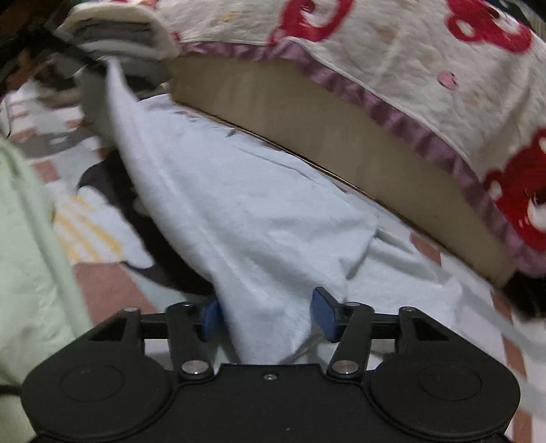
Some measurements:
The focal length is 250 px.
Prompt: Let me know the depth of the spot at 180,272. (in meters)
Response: About 0.18 m.

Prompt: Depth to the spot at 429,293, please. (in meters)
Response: It's roughly 0.24 m from the lens.

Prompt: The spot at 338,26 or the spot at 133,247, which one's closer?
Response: The spot at 133,247 is closer.

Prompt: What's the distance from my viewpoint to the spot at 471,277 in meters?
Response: Roughly 0.34 m from the viewpoint.

